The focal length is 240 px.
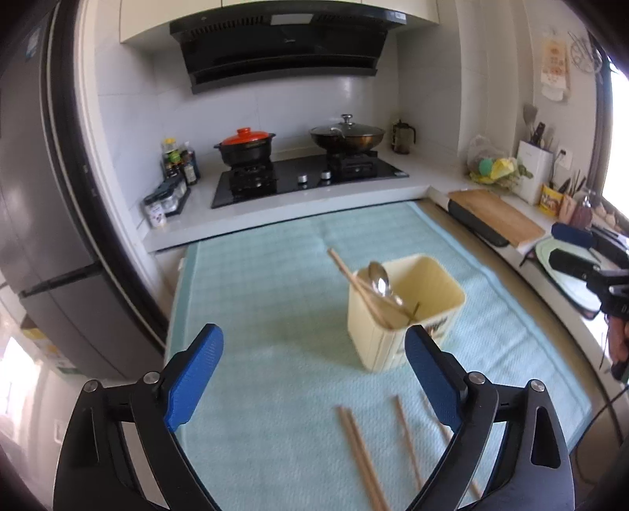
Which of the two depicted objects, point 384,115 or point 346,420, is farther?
point 384,115

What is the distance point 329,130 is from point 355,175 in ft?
0.702

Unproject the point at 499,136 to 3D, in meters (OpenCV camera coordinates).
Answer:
(0.819, -0.539, 0.720)

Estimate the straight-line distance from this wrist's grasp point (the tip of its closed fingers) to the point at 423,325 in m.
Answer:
0.229

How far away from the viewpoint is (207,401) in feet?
1.093

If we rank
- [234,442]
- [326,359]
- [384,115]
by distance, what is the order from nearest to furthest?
[234,442]
[326,359]
[384,115]

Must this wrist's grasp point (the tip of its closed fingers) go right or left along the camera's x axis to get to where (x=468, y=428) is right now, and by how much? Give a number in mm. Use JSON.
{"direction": "right", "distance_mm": 45}

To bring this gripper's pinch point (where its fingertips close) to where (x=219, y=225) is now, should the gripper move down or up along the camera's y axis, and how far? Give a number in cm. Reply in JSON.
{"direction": "up", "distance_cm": 14.3}

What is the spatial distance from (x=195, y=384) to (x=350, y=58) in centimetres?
126.7

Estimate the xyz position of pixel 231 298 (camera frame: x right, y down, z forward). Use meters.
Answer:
(-0.183, 0.085, 0.524)

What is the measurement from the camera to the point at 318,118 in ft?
3.595

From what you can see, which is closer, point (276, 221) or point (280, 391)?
point (280, 391)

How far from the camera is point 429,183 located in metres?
0.822

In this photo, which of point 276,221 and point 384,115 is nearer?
point 276,221

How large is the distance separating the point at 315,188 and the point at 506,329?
2.342 ft

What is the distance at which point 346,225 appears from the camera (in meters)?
0.721

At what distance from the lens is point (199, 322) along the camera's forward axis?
18.58 inches

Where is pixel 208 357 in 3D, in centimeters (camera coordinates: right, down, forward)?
(-4.7, 4.4, 9.7)

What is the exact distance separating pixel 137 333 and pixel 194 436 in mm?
751

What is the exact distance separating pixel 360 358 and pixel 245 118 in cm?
113.8

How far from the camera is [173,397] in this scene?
6.3 cm

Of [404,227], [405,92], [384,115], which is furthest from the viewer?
[384,115]

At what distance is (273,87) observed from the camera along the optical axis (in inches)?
37.24

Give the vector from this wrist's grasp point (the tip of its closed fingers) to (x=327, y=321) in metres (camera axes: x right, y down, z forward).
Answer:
(0.029, 0.084, 0.331)

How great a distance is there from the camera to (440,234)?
26.10 inches

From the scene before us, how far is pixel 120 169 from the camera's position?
540 millimetres

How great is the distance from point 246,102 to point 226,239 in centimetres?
74.2
